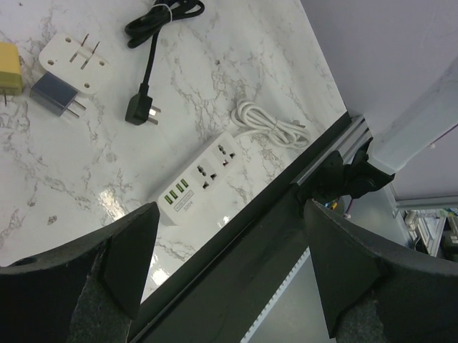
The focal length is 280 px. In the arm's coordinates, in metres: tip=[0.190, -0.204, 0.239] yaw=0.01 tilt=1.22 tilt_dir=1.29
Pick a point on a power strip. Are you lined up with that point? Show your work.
Power strip: at (204, 179)
Going straight down, the gripper lands at: (110, 226)
Gap right in the picture ≈ 0.110 m
Gap up in the picture ≈ 0.065 m
Picture right, in the arm's axes = (cos(yaw), sin(yaw)) = (cos(0.01), sin(0.01)) = (1.000, 0.010)
Picture up, in the arm's axes = (-sin(yaw), cos(yaw)) = (-0.010, 1.000)
Move = gap right × picture right + gap up × picture up = 0.110 × (1.000, 0.010) + 0.065 × (-0.010, 1.000) = (0.109, 0.066) m
Goal = tip + move = (0.190, -0.204) + (0.109, 0.066) = (0.299, -0.138) m
Distance to move = √(0.109² + 0.066²) = 0.127 m
Lined up (within 0.02 m)? 0.127 ≥ 0.02, so no
